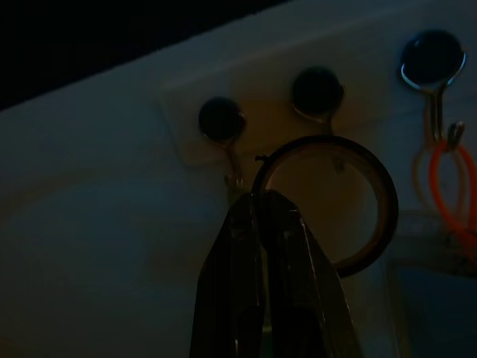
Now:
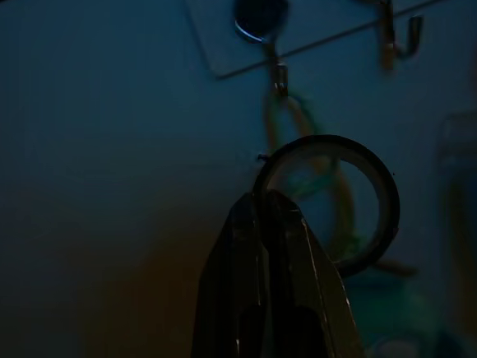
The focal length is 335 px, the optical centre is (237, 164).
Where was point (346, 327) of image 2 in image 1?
on the gripper
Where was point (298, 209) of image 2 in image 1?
on the gripper
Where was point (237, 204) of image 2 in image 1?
on the gripper
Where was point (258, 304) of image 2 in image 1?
on the gripper
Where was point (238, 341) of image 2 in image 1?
on the gripper
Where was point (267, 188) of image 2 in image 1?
on the gripper
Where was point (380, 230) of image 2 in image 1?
on the gripper
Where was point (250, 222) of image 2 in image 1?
on the gripper
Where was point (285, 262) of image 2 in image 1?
on the gripper
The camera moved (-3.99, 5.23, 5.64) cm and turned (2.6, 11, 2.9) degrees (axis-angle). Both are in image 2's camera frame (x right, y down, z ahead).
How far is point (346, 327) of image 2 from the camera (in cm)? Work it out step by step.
Same point in image 1: it moves with the camera, so can't triangulate
Depth by eye ≈ 6.3 cm
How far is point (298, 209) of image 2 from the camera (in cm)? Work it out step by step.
Same point in image 1: it moves with the camera, so can't triangulate
Depth by eye ≈ 9.2 cm
